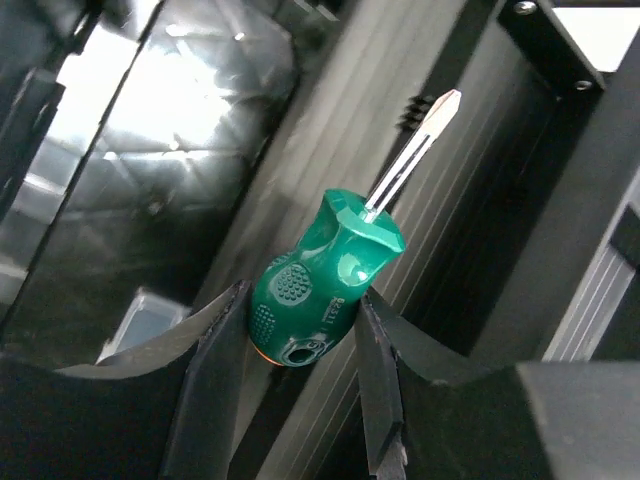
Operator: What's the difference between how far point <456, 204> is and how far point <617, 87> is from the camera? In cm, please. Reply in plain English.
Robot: Subtracting the depth of point <617, 87> from that of point <456, 204> gives 6.7 centimeters.
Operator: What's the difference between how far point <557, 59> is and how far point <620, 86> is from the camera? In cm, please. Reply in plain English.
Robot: Subtracting the depth of point <620, 86> from that of point <557, 59> gives 6.1 centimeters.
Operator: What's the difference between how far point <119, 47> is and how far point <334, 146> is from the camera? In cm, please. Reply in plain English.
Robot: Subtracting the depth of point <334, 146> from that of point <119, 47> gives 6.8 centimeters.
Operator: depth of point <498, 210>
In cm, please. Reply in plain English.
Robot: From the lens, point <498, 210> is about 23.1 centimeters away.
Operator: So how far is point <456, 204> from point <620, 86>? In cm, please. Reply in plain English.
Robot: Measured in 3D, the distance from point <456, 204> to point <620, 86> is 8.8 centimeters.
